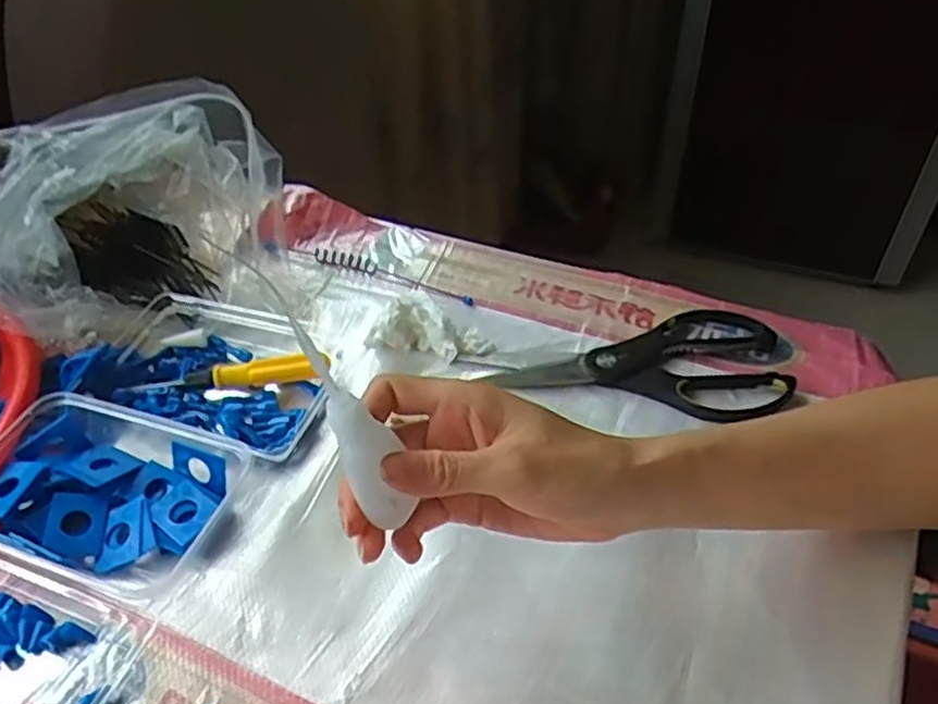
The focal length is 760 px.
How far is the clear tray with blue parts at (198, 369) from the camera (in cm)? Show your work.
Edges: (49, 360), (305, 433)
True span ≈ 18.7 cm
Apparent span = √((305 - 49)² + (433 - 360)²) = 266 px
Depth = focal length · true span / apparent span = 760 · 18.7 / 266 = 53.4 cm
